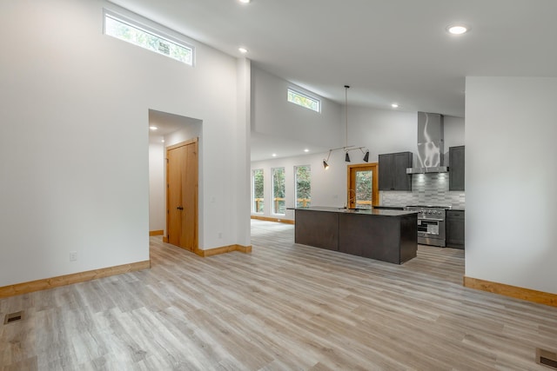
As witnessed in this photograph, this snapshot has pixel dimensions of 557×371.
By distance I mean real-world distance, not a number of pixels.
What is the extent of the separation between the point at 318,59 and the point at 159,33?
2.68m

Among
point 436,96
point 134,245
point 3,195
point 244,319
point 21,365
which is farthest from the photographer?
point 436,96

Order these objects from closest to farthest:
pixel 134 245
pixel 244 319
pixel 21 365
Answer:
pixel 21 365 → pixel 244 319 → pixel 134 245

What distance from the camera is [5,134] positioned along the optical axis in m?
3.31

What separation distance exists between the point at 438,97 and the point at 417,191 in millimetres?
2697

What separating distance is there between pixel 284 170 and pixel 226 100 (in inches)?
224

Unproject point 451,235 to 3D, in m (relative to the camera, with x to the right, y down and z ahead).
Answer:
(3.81, 1.11, 6.14)

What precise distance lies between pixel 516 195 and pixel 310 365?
3115 mm

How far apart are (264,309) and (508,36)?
11.8ft

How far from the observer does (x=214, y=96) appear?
5406 mm

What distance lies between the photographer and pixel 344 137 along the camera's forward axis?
8.85 meters

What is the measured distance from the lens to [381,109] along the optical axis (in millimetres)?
7805

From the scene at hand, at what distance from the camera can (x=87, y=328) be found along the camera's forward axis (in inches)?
100

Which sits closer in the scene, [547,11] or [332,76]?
[547,11]

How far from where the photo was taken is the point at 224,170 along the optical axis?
561 centimetres

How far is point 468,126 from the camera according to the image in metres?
3.63

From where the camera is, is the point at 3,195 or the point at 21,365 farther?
the point at 3,195

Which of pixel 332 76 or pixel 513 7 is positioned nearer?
pixel 513 7

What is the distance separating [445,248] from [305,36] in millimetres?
5338

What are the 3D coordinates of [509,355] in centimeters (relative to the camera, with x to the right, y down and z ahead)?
(180, 133, 217)

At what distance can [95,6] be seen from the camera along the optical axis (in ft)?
12.9

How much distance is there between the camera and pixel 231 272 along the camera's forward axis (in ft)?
14.1

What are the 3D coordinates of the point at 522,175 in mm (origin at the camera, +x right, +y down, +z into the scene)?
(2861, -112, 3264)
